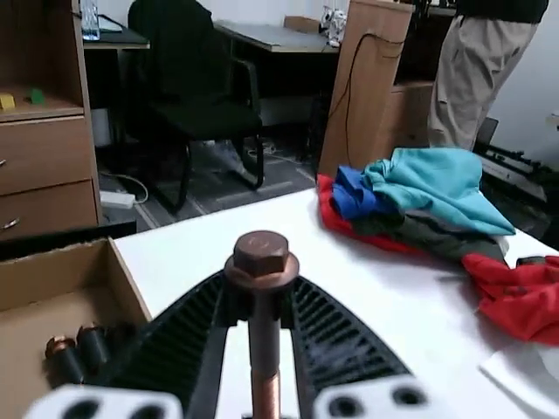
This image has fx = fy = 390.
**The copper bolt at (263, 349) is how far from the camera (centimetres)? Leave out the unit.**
13.1

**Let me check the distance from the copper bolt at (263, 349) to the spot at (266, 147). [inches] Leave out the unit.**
98.7

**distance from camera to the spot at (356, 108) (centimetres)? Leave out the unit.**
196.8

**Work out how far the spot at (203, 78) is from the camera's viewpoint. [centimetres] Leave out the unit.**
194.8

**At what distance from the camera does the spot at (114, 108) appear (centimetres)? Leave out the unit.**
203.7

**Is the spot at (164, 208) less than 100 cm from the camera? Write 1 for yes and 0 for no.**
0

